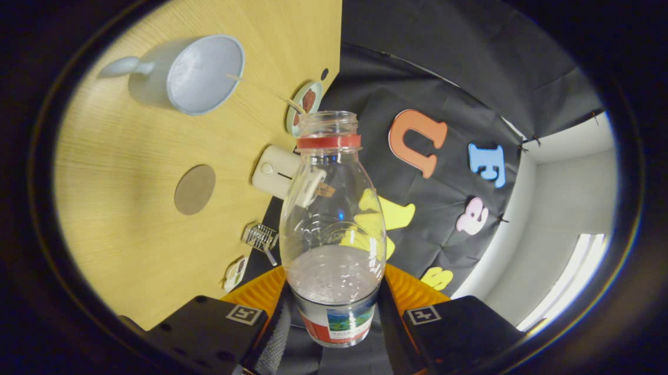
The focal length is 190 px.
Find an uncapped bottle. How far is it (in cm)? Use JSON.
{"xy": [333, 221], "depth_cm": 9.0}
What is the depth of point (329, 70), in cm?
68.3
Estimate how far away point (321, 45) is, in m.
0.493
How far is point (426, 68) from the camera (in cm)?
78.1
